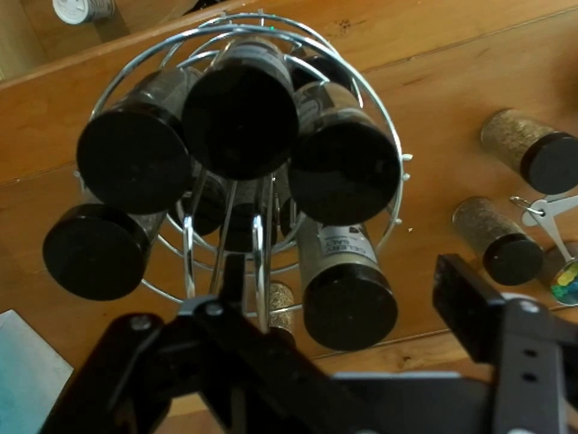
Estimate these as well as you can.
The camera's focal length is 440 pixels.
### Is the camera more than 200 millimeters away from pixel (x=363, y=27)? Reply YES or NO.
YES

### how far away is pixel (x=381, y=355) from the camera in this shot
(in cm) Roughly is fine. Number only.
51

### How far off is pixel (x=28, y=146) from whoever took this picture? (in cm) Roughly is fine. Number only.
40

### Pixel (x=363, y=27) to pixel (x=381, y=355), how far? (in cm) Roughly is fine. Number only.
35

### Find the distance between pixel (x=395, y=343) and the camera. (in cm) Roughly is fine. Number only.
52

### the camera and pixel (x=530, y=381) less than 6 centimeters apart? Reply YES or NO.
NO

